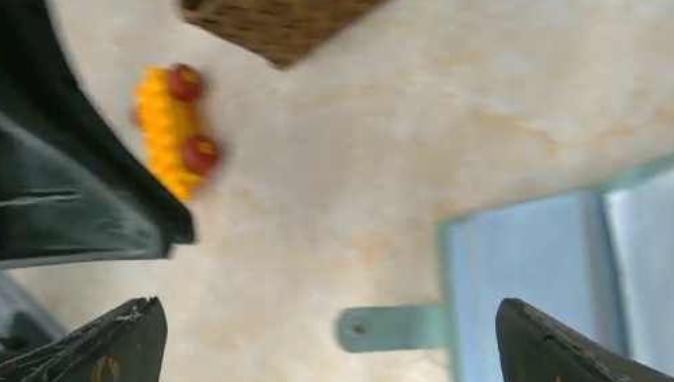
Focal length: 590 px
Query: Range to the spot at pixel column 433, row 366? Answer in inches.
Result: about 11.1 inches
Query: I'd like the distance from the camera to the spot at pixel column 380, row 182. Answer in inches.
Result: about 12.8 inches
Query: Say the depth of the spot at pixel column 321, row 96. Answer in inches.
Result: about 14.5 inches
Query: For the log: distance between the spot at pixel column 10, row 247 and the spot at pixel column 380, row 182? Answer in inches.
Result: about 7.2 inches
